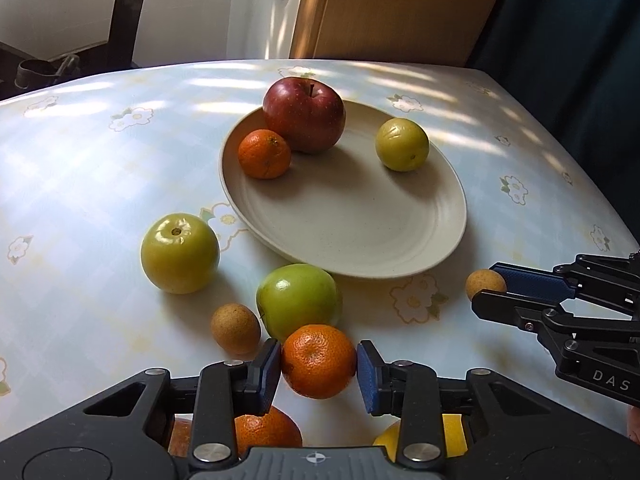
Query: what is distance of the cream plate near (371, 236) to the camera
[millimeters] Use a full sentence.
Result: Along the camera's viewing axis, the cream plate near (371, 236) is 261 millimeters out.
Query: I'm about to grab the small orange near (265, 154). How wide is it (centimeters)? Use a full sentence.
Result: For the small orange near (265, 154), the width is 4.0 centimeters.
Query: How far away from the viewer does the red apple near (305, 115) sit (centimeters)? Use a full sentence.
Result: The camera sees the red apple near (305, 115) at a depth of 24.9 centimeters.
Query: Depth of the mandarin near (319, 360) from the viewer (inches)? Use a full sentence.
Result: The distance from the camera to the mandarin near (319, 360) is 5.5 inches.
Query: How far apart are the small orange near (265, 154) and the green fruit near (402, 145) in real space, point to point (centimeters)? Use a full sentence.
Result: The small orange near (265, 154) and the green fruit near (402, 145) sit about 11.3 centimeters from each other.
